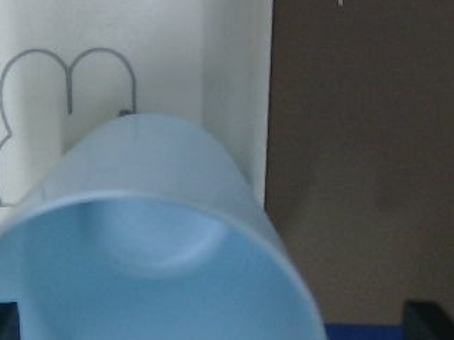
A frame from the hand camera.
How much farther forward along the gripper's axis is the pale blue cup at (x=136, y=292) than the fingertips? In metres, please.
0.036
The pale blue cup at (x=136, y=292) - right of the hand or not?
nope
